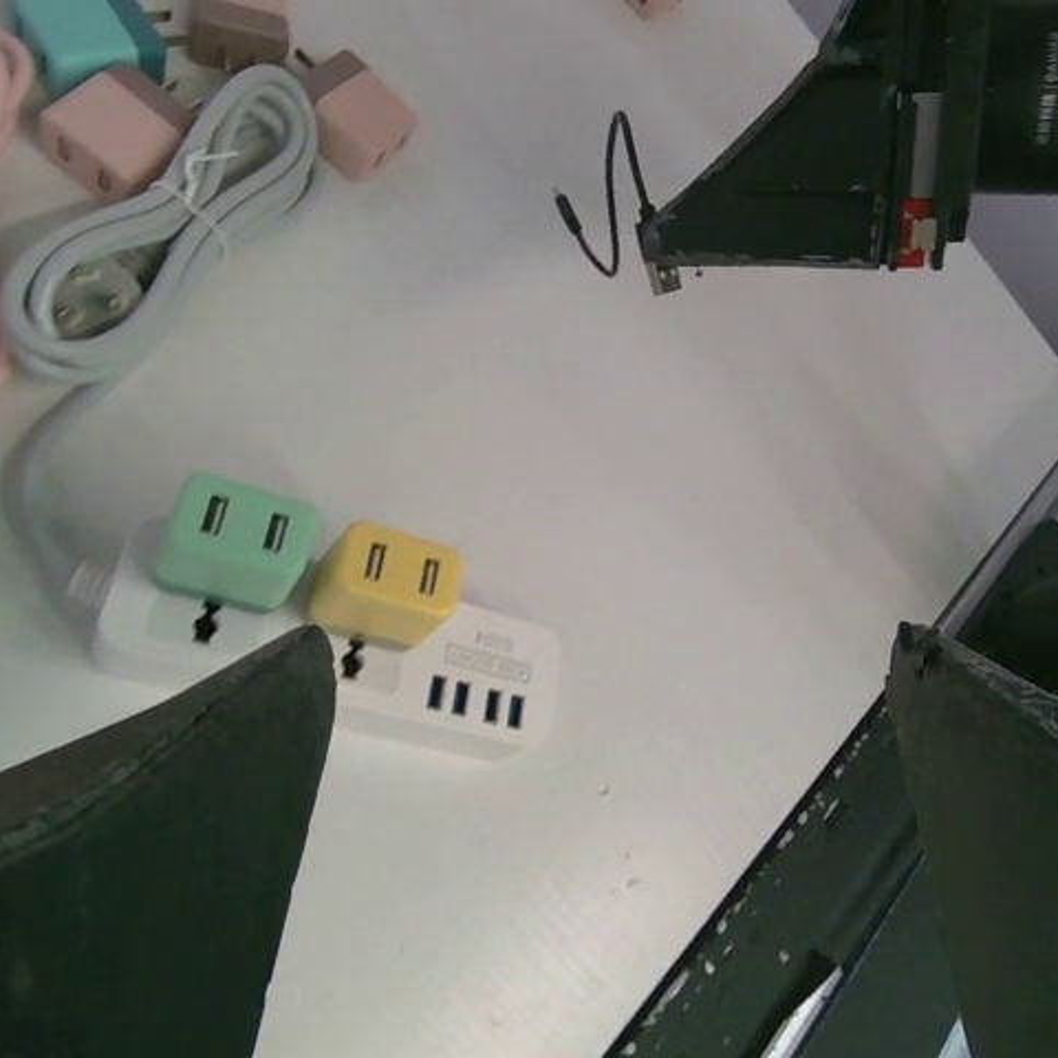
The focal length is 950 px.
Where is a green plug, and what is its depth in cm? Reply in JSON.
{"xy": [241, 530], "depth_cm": 27.9}
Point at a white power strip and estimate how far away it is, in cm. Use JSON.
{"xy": [455, 695], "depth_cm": 34.2}
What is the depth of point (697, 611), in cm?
44.9
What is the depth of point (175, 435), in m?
0.355
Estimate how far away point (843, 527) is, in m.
0.521
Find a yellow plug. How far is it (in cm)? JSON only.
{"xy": [384, 594], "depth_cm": 29.5}
